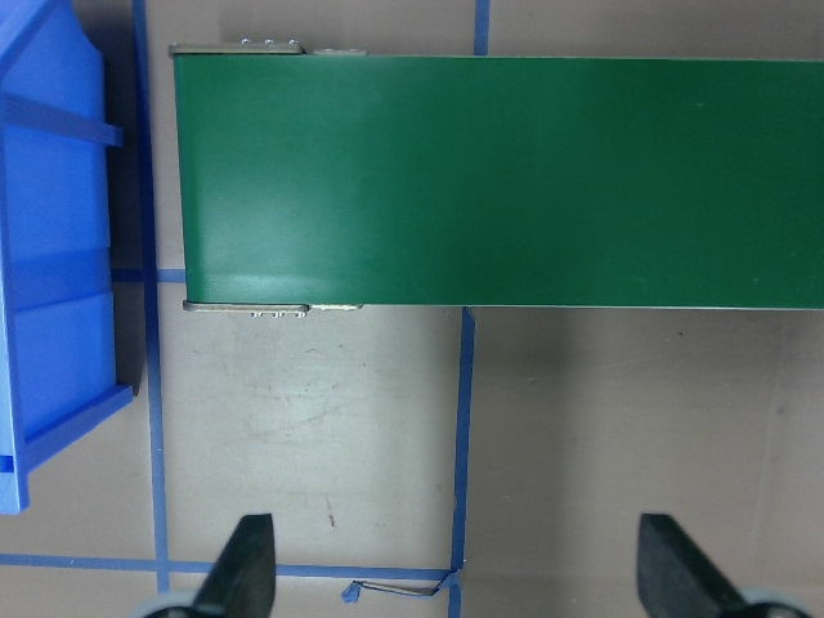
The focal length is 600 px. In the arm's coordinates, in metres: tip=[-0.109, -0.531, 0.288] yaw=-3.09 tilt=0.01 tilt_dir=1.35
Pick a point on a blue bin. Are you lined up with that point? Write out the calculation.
Blue bin: at (58, 386)
Where the gripper would land: (435, 340)
Error right in the image ≈ -0.242 m
Error up in the image ≈ -0.012 m
Image right, in the arm's axes = (cos(yaw), sin(yaw)) = (cos(-3.09), sin(-3.09)) = (-0.999, -0.052)
Image up, in the arm's axes = (-sin(yaw), cos(yaw)) = (0.052, -0.999)
Move = error right × image right + error up × image up = -0.242 × (-0.999, -0.052) + (-0.012) × (0.052, -0.999) = (0.241, 0.025) m
Target = tip + move = (-0.109, -0.531) + (0.241, 0.025) = (0.132, -0.506) m
Distance to move = √(0.241² + 0.025²) = 0.242 m
Lined up (within 0.02 m)? 0.242 ≥ 0.02, so no
